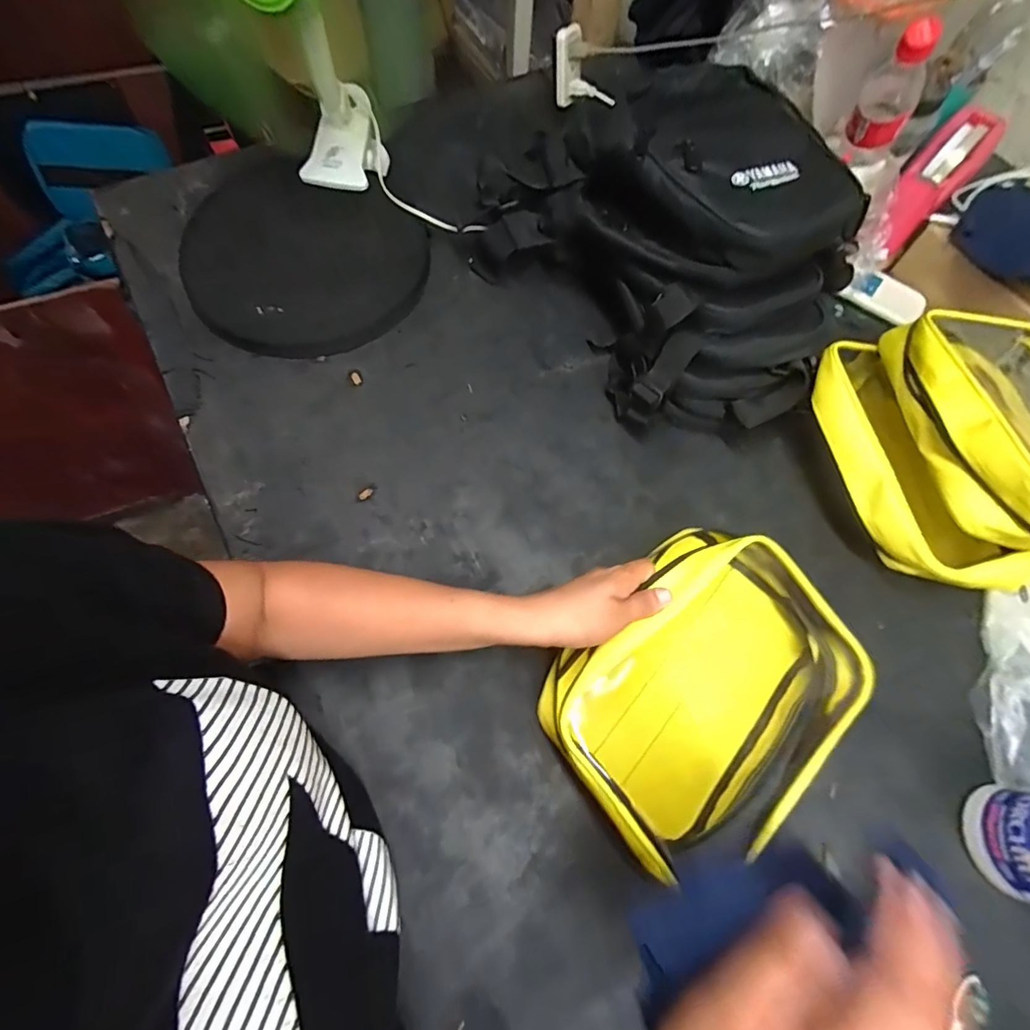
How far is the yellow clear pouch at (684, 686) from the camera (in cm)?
39.3
